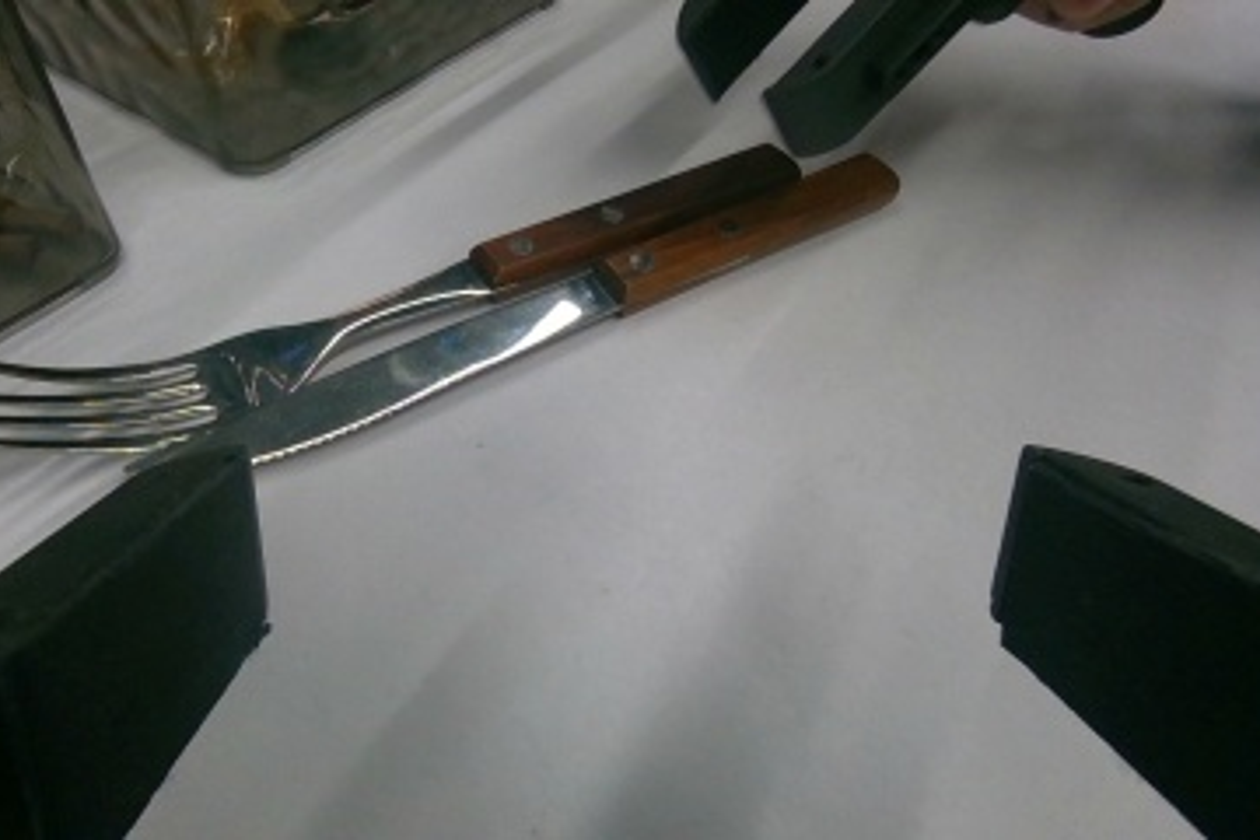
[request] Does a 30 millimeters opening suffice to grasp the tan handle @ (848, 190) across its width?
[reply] yep
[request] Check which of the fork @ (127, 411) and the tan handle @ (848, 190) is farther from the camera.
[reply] the tan handle
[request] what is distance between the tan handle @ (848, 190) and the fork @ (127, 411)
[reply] roughly 186 millimeters
